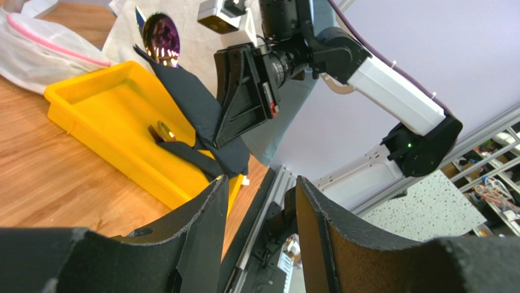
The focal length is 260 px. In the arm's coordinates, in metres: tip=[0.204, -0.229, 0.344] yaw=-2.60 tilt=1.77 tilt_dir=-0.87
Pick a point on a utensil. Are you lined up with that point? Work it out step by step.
Utensil: at (161, 41)
Going straight down, the gripper lands: below the picture
Gap right in the picture ≈ -0.100 m
Gap up in the picture ≈ 0.146 m
Picture right, in the arm's axes = (cos(yaw), sin(yaw)) = (cos(-2.60), sin(-2.60)) = (-0.857, -0.516)
Picture up, in the arm's axes = (-sin(yaw), cos(yaw)) = (0.516, -0.857)
Move = gap right × picture right + gap up × picture up = -0.100 × (-0.857, -0.516) + 0.146 × (0.516, -0.857) = (0.161, -0.074) m
New position = tip + move = (0.204, -0.229) + (0.161, -0.074) = (0.365, -0.303) m
Length of the move = √(0.161² + (-0.074)²) = 0.177 m
Lined up (within 0.02 m)? 0.177 ≥ 0.02, so no
